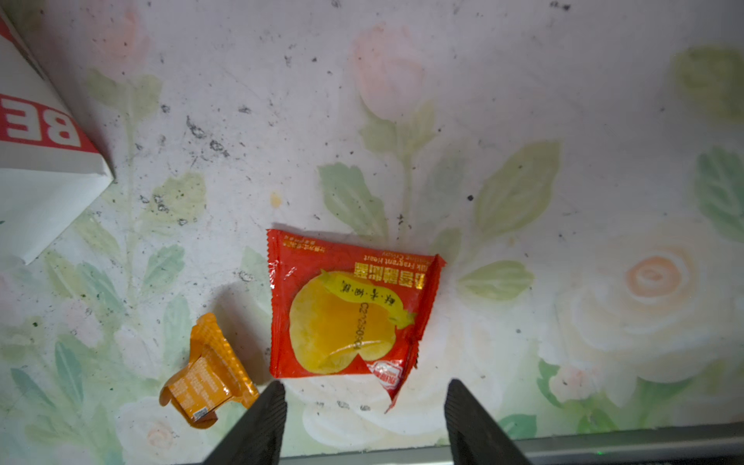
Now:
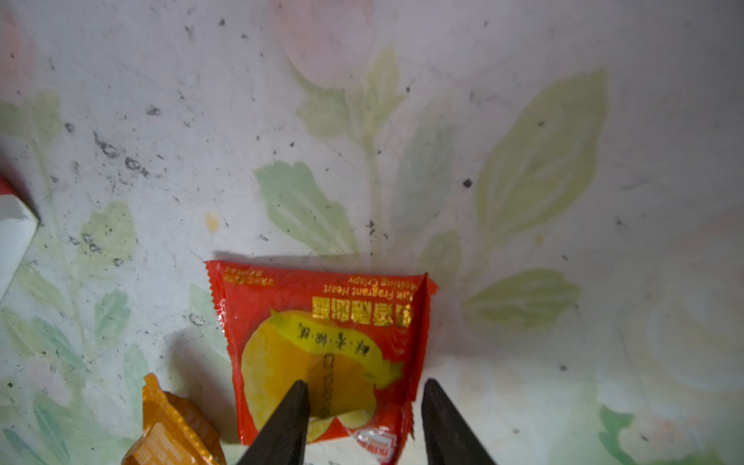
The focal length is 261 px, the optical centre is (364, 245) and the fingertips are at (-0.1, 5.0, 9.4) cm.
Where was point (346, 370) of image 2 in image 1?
[376, 315]
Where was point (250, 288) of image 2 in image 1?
[305, 252]
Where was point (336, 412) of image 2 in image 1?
[366, 344]
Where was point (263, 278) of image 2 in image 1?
[316, 246]
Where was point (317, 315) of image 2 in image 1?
[357, 275]
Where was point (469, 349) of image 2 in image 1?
[458, 313]
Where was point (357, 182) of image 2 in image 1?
[395, 186]
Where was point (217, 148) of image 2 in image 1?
[292, 145]
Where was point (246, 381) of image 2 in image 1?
[293, 322]
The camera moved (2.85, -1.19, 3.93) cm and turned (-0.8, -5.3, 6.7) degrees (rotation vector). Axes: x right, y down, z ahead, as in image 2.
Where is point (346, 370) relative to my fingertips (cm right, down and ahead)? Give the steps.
Match in image 1: (376, 315)
Lens distortion: small
With the camera's turn undone = (376, 315) rotated by (0.8, 5.3, -6.7) degrees = (408, 308)
Shift in x = 408 - 346 = 62 px
Pixels from centre = 408 - 364 = 44 px
Depth = (focal length × move right - pixels from centre × move ahead) / shift = (261 × 2.85 - 44 × 3.93) / 62 = (743.85 - 172.92) / 62 = 570.93 / 62 = 9.2 cm
Right of the camera ≈ -0.6 cm
Down from the camera ≈ 4.1 cm
Offset = (right, down, depth) - fingertips = (-0.6, 4.1, 9.2) - (-0.1, 5.0, 9.4) = (-0.5, -0.9, -0.2) cm
Between the fingers? yes
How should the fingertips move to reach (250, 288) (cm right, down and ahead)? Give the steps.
Match in image 1: (305, 252)
Lens distortion: small
With the camera's turn undone = (305, 252) rotated by (0.8, 5.3, -6.7) degrees = (331, 254)
Shift in x = 331 - 250 = 81 px
Pixels from centre = 331 - 364 = -33 px
Depth = (focal length × move right - pixels from centre × move ahead) / shift = (261 × 2.85 - (-33) × 3.93) / 81 = (743.85 - (-129.69)) / 81 = 873.54 / 81 = 10.8 cm
Right of the camera ≈ -4.7 cm
Down from the camera ≈ 1.6 cm
Offset = (right, down, depth) - fingertips = (-4.7, 1.6, 10.8) - (-0.1, 5.0, 9.4) = (-4.6, -3.4, 1.4) cm
Between the fingers? no
